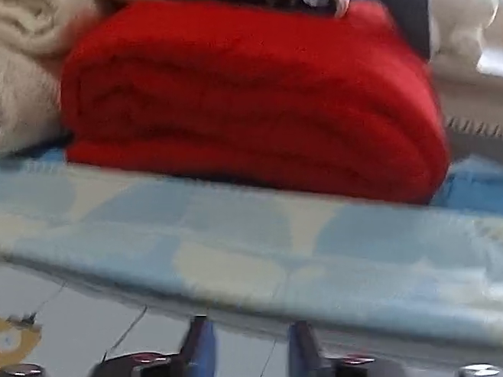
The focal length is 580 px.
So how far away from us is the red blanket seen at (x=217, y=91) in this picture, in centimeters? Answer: ~76.9 cm
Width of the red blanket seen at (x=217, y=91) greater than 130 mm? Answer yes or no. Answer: yes
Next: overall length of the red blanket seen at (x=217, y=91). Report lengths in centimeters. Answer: ~55.3 cm
